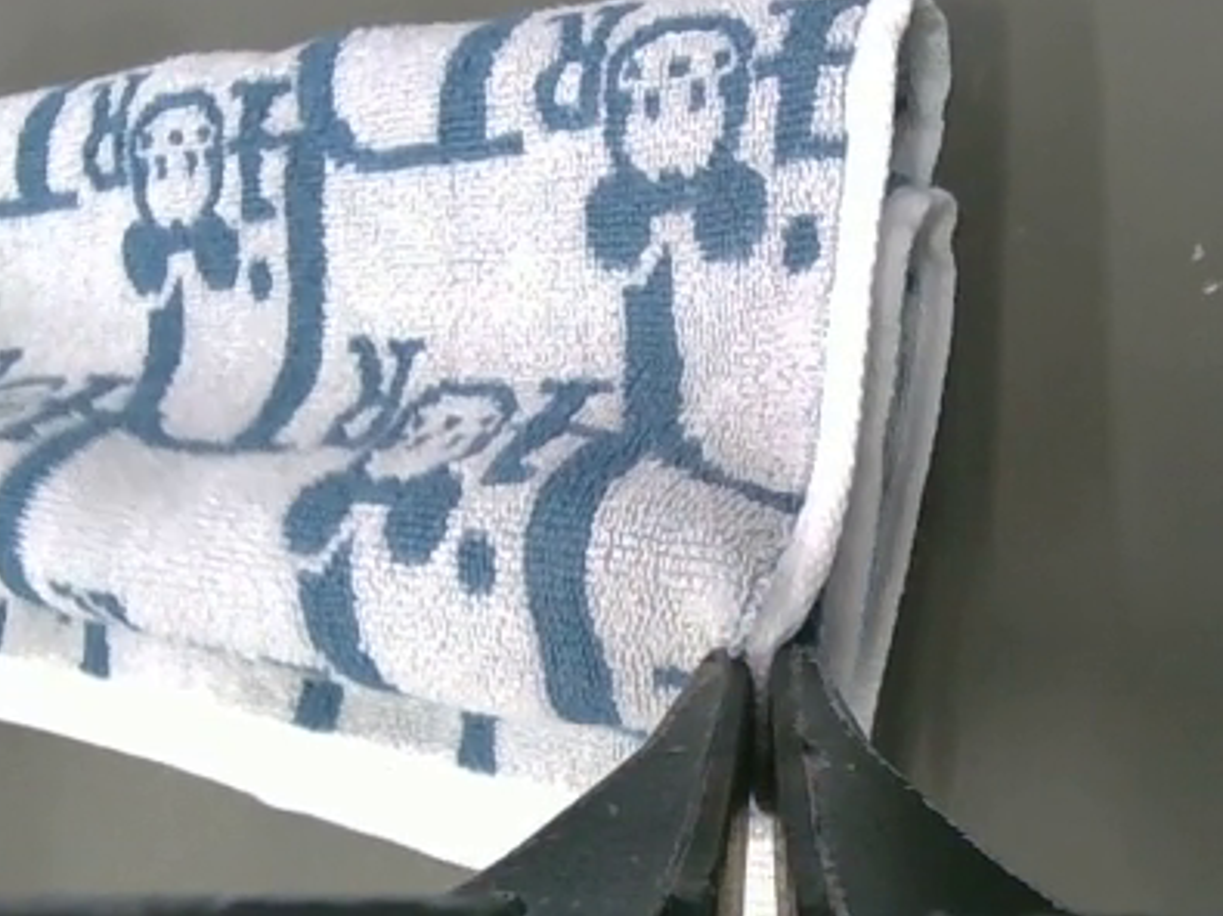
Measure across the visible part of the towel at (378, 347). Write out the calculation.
Physical span ≈ 14.4 cm
Edges: (338, 35), (446, 858)
Apparent span = √((446 - 338)² + (858 - 35)²) = 830 px
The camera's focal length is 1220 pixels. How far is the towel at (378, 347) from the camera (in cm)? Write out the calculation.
Distance from the camera = focal length × physical span / apparent span = 1220 × 14.4 / 830 = 21.2 cm
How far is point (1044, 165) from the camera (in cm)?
17.9
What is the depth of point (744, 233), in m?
0.166
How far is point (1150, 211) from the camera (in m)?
0.172
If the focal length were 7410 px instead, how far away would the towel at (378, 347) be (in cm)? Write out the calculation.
Distance from the camera = focal length × physical span / apparent span = 7410 × 14.4 / 830 = 128.6 cm
